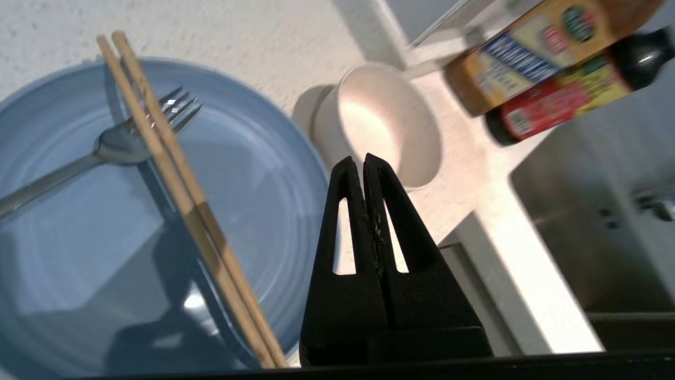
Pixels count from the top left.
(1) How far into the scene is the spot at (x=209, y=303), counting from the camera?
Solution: About 0.205 metres
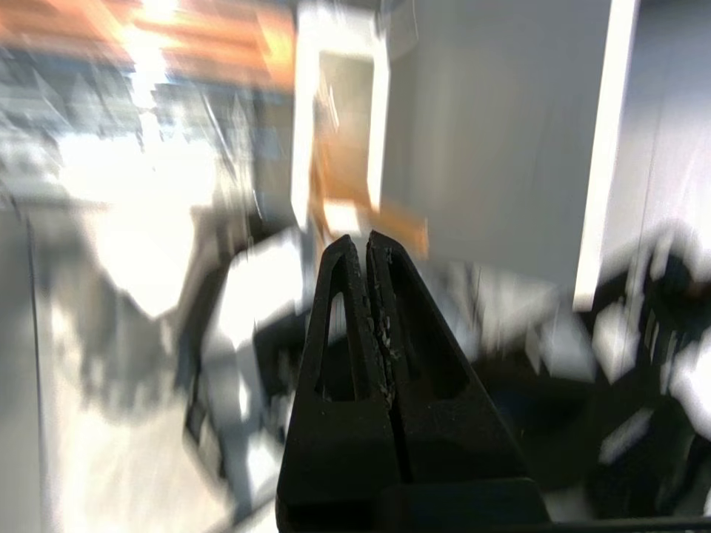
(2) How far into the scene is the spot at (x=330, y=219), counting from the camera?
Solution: About 0.439 metres
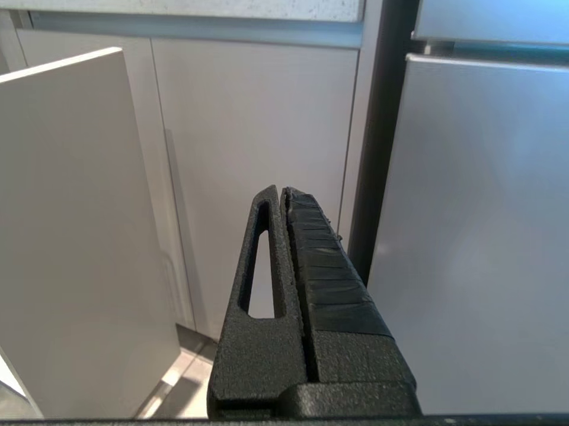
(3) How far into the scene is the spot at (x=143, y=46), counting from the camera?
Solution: About 0.550 metres
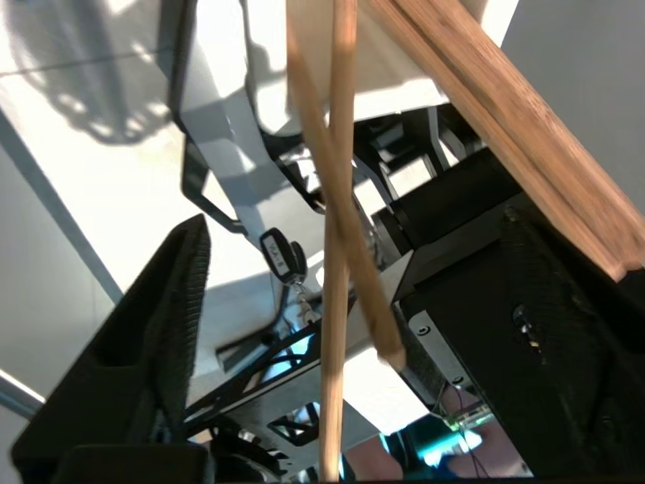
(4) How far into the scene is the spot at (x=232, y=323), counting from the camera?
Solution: About 1.288 metres
